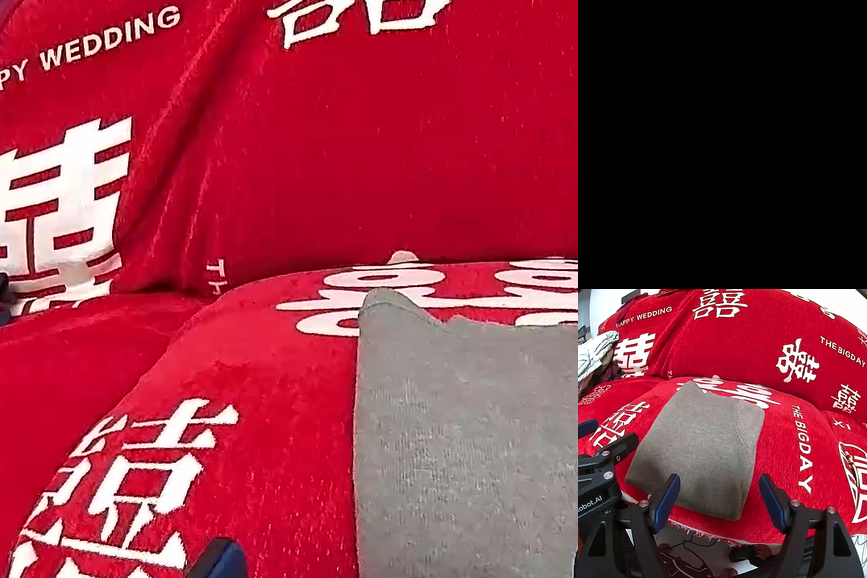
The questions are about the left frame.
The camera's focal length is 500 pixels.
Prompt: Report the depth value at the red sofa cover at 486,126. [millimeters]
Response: 516 mm

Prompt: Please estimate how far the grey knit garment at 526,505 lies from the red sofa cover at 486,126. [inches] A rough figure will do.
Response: 18 in

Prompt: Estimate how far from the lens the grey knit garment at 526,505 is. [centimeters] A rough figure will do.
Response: 18 cm

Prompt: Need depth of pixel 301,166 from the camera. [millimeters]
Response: 579 mm

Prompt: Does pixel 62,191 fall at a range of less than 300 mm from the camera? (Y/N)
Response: N

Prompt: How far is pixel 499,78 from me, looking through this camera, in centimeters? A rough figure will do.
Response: 51 cm

